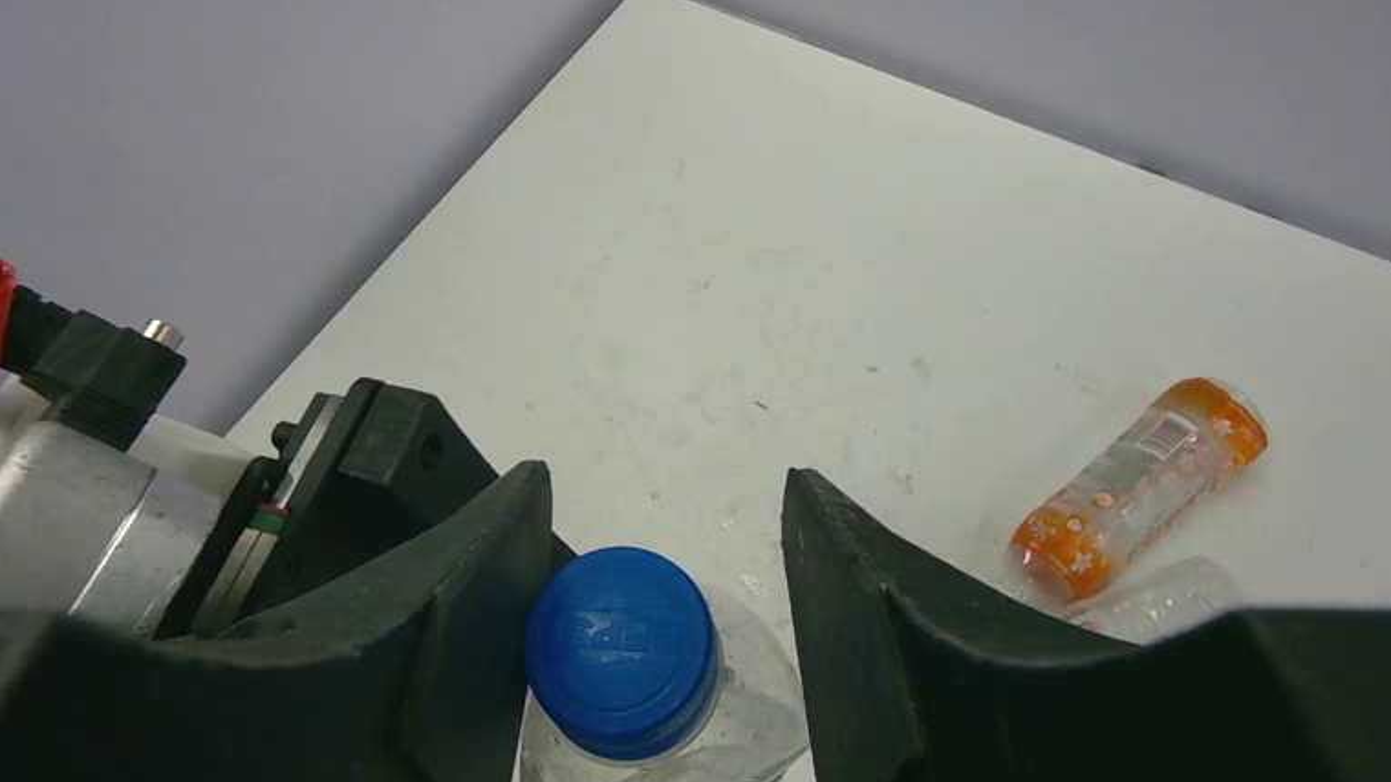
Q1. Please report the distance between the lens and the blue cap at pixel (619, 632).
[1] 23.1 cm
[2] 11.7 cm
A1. 2

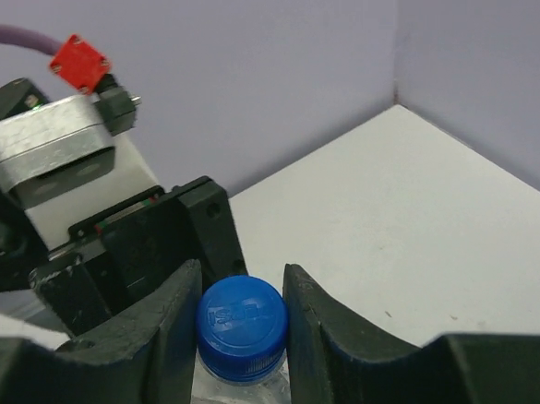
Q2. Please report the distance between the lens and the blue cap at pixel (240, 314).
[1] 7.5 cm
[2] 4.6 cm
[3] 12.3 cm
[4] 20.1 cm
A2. 3

